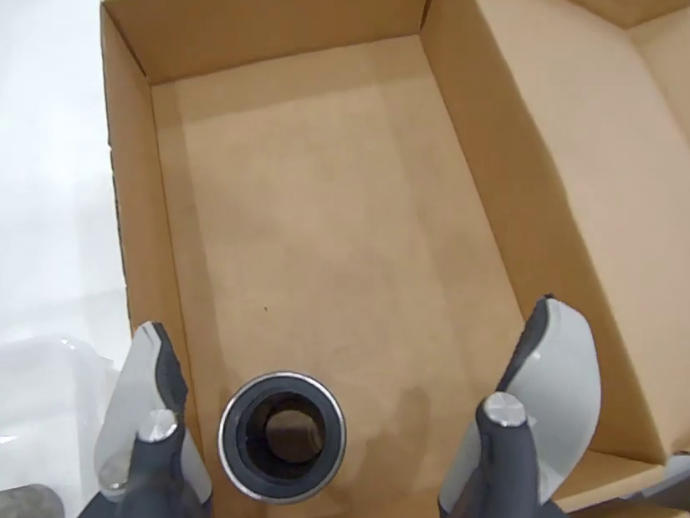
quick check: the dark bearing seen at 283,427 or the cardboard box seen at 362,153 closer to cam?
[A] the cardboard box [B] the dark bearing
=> B
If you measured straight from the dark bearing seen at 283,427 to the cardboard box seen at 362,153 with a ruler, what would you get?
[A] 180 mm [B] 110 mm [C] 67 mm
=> A
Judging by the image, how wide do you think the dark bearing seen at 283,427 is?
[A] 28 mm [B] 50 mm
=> B
